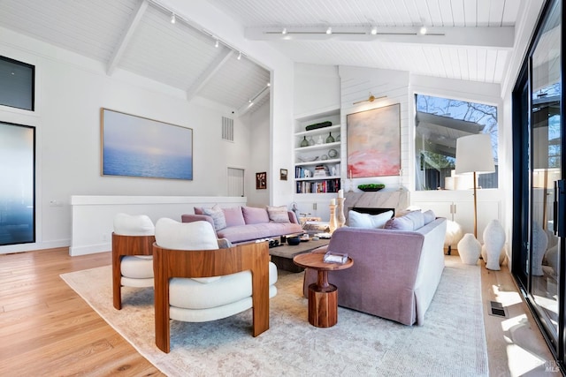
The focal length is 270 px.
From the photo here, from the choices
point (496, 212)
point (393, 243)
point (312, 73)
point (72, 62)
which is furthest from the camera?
point (312, 73)

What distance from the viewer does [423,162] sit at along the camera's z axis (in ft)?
18.1

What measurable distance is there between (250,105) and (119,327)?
7.66 metres

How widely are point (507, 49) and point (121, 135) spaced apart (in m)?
7.06

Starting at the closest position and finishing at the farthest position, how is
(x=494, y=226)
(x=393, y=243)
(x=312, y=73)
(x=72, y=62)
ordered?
(x=393, y=243) < (x=494, y=226) < (x=72, y=62) < (x=312, y=73)

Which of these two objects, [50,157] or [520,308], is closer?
[520,308]

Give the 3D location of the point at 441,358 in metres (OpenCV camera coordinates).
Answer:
(0.95, 1.02, 1.61)

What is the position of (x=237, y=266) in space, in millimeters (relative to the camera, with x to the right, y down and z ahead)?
(-300, 513, 1768)

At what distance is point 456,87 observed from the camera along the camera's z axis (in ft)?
16.2

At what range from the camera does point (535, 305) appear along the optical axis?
2301 millimetres

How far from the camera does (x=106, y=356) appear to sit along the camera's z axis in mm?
1669

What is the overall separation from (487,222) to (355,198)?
2.38 metres

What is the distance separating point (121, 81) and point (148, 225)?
5.35m

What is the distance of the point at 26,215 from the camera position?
16.5ft

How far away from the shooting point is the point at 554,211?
163 cm

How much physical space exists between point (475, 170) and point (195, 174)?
21.4 ft

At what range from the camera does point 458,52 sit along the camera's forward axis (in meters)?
4.01

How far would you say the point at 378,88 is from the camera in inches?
232

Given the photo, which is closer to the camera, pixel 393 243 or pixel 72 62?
pixel 393 243

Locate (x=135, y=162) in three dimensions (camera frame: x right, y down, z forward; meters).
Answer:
(-3.52, -0.61, 6.41)

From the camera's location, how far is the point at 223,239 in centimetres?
187

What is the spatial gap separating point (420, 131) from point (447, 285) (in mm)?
3606

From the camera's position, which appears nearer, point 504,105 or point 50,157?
point 504,105
